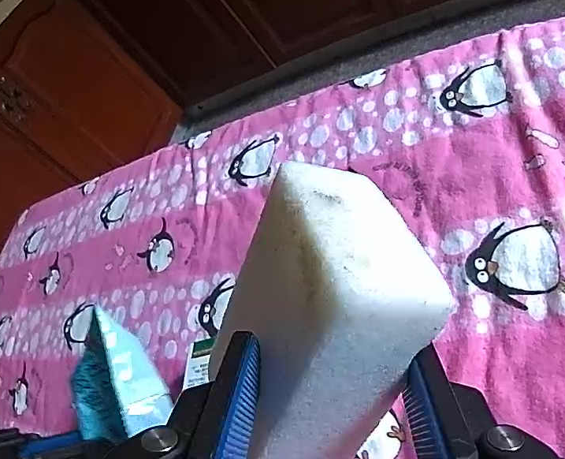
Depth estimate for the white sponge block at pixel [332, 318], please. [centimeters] 10cm
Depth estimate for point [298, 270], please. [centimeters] 11cm
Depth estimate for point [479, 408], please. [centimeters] 8cm
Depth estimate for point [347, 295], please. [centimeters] 9cm
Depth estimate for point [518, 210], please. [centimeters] 24cm
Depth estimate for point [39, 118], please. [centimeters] 115cm
